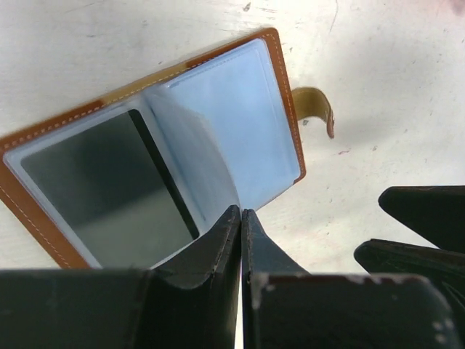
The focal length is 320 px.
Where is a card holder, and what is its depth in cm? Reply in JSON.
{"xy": [118, 178], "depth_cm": 16.4}
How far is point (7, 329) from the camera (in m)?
0.029
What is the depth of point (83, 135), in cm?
14.8
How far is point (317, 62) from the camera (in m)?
0.206
